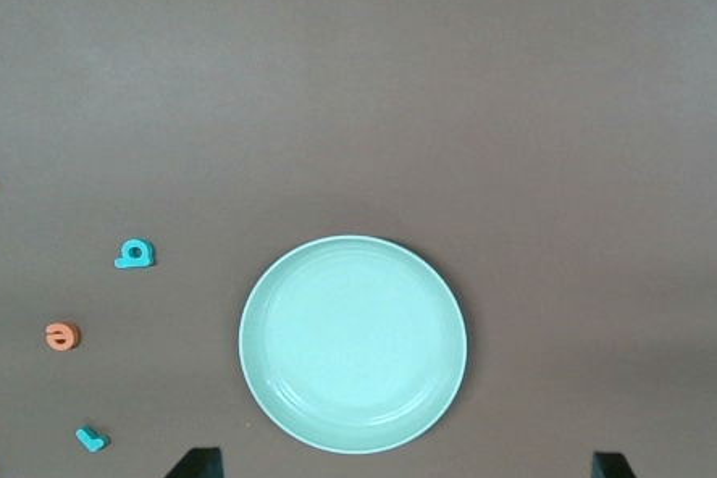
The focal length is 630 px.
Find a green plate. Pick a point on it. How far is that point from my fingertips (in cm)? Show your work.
Where the fingertips would meet: pixel (413, 465), depth ~ 16.4 cm
Green plate: pixel (356, 343), depth ~ 56.6 cm
Forward = object depth - fingertip depth = 56.6 - 16.4 = 40.2 cm
Right of the fingertips ~ -7.8 cm
Down from the fingertips ~ 3.5 cm
Straight-line distance = sqrt(forward**2 + right**2 + down**2) = sqrt(40.2**2 + (-7.8)**2 + 3.5**2) = 41.1 cm
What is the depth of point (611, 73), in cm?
53.2
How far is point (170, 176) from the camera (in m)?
0.55
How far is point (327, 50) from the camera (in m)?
0.53
